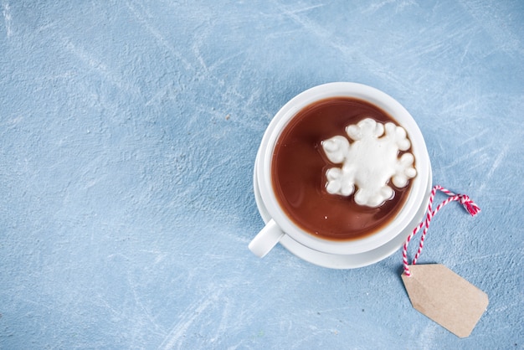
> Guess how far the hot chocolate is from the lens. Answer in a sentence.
That's 44.8 cm.
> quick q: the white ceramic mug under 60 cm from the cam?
Yep.
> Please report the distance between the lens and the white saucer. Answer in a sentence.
It's about 46.8 cm away.
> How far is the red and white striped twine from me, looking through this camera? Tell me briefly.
Estimated at 48.0 cm.
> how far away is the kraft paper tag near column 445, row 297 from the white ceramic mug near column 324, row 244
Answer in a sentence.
They're about 10.0 cm apart.
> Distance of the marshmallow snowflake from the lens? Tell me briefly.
Approximately 43.6 cm.
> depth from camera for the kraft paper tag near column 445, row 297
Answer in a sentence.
It's about 48.9 cm away.
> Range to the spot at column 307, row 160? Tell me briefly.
45.0 cm, roughly.
